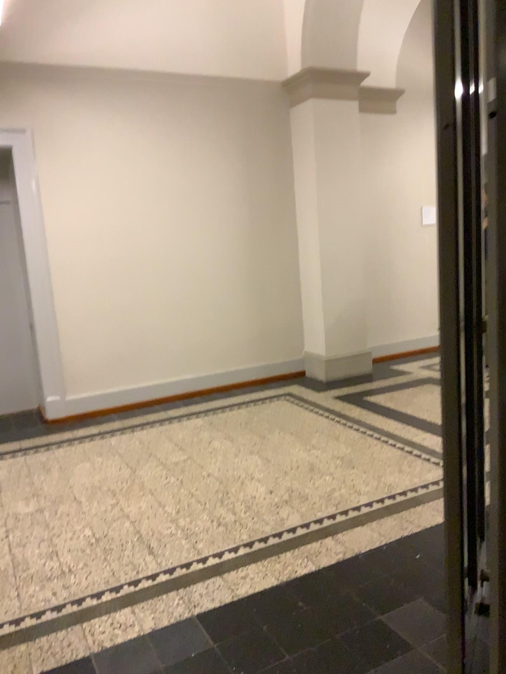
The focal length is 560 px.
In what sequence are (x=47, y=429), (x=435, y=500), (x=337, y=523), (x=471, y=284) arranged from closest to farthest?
(x=471, y=284) < (x=337, y=523) < (x=435, y=500) < (x=47, y=429)

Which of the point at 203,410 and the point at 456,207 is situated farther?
the point at 203,410

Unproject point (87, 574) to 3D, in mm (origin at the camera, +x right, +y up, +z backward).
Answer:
(-747, -1107, -2541)

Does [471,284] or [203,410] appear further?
[203,410]

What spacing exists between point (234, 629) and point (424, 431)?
7.96 ft

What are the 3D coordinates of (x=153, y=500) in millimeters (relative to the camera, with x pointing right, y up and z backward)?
(-571, -985, -3236)

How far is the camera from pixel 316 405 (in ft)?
16.0

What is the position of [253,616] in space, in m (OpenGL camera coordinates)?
(0.00, -1.10, -2.15)

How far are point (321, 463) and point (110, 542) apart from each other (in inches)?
56.3

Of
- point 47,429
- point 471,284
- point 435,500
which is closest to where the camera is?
point 471,284

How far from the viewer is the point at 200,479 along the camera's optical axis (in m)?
3.49

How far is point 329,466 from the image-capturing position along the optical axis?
11.7ft

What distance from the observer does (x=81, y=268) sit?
16.3 ft

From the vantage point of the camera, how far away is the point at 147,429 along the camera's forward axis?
4.55 m

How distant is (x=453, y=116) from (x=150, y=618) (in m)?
2.06

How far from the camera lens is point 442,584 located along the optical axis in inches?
87.1

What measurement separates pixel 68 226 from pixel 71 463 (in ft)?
7.07

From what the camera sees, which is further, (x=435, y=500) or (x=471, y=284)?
(x=435, y=500)

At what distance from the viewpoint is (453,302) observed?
5.17ft

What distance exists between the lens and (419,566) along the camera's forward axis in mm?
2424

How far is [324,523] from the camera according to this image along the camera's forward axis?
2840 millimetres

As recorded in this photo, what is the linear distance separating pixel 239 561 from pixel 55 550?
936 millimetres

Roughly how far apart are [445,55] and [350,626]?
1911 mm
